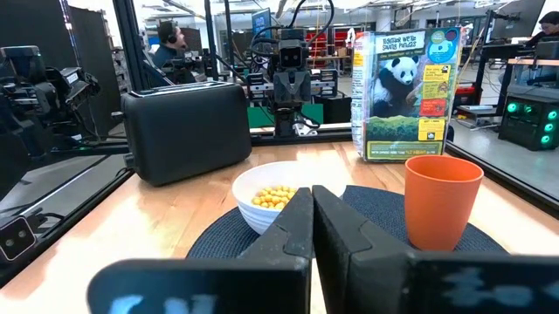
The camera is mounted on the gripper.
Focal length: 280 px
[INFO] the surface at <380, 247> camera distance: 61 millimeters
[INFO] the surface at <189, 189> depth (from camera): 539 millimeters
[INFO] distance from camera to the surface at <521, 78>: 3527 millimeters
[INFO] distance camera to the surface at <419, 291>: 36 millimeters
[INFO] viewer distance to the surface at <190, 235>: 398 millimeters
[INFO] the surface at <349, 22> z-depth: 4840 millimeters
